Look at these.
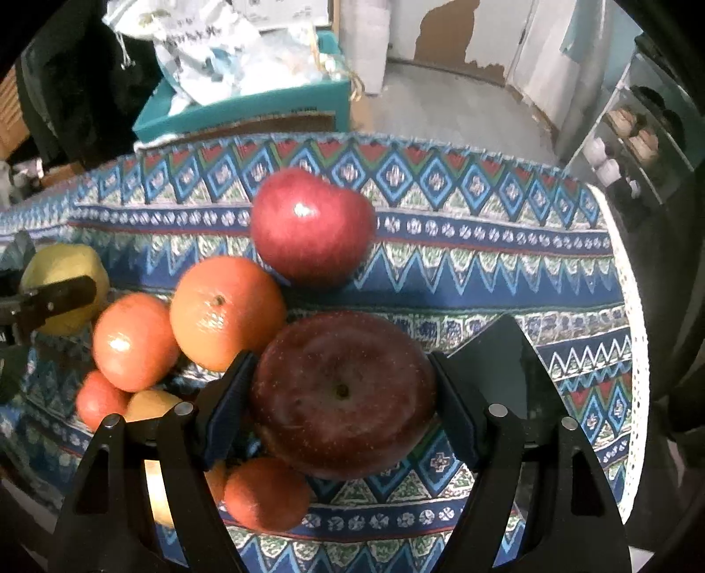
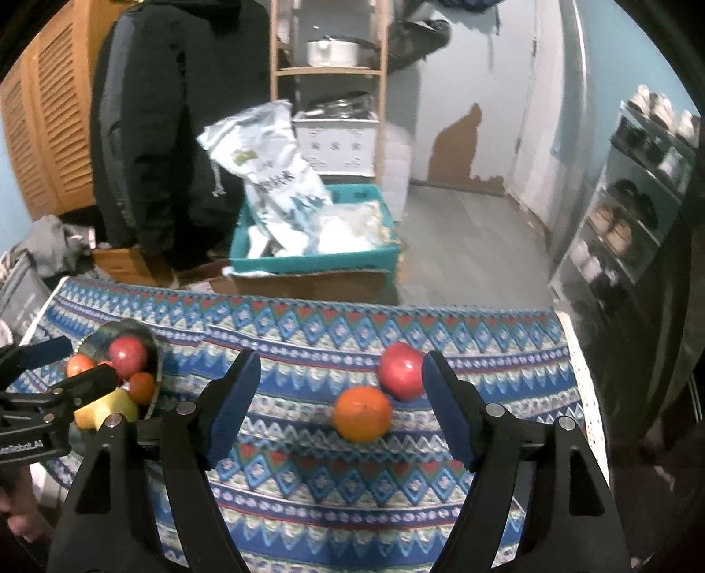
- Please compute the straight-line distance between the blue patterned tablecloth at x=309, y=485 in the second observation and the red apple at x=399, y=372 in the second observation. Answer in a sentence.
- The 3D distance between the blue patterned tablecloth at x=309, y=485 in the second observation and the red apple at x=399, y=372 in the second observation comes to 16.6cm.
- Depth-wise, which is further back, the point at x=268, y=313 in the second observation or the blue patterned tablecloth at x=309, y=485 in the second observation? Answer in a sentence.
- Between the blue patterned tablecloth at x=309, y=485 in the second observation and the point at x=268, y=313 in the second observation, the one that lies farther from the camera is the point at x=268, y=313 in the second observation.
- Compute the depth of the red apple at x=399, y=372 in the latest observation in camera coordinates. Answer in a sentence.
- Looking through the camera, the red apple at x=399, y=372 in the latest observation is about 28.1cm away.
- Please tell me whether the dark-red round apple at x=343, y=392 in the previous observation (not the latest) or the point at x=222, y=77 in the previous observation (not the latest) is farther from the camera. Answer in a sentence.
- Checking the dark-red round apple at x=343, y=392 in the previous observation (not the latest) against the point at x=222, y=77 in the previous observation (not the latest), the farther from the camera turns out to be the point at x=222, y=77 in the previous observation (not the latest).
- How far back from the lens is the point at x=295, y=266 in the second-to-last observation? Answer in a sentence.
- The depth of the point at x=295, y=266 in the second-to-last observation is 13.4cm.
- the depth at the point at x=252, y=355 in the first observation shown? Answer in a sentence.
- The point at x=252, y=355 in the first observation shown has a depth from the camera of 10.6cm.
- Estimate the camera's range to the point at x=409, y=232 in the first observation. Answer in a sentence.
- The distance from the camera to the point at x=409, y=232 in the first observation is 19.3cm.
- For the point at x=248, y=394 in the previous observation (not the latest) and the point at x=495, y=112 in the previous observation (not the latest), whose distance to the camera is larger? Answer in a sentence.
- Comparing how far the point at x=248, y=394 in the previous observation (not the latest) and the point at x=495, y=112 in the previous observation (not the latest) are from the camera, the farther is the point at x=495, y=112 in the previous observation (not the latest).
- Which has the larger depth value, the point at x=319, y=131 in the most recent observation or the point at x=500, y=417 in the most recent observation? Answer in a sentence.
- In terms of distance to the camera, between the point at x=319, y=131 in the most recent observation and the point at x=500, y=417 in the most recent observation the larger belongs to the point at x=319, y=131 in the most recent observation.
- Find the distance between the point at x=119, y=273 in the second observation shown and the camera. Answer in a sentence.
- Seen from the camera, the point at x=119, y=273 in the second observation shown lies at a depth of 81.2cm.
